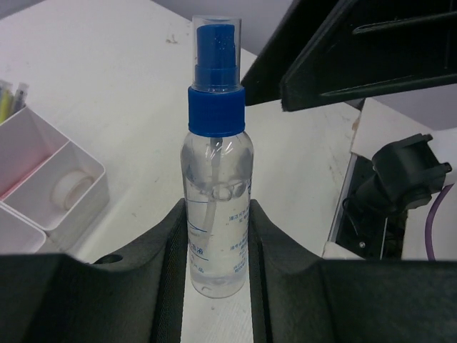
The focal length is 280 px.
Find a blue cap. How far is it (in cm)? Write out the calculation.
Position in the image: (216, 92)
Endpoints: (216, 18), (216, 136)
Apparent size = 136 − 18 = 118 px
Real size ≈ 4.0 cm
Distance = focal length × real size ÷ apparent size = 280 × 4.0 ÷ 118 = 9.5 cm
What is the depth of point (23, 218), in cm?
26.6
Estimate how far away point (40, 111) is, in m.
0.428
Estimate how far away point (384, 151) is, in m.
0.385
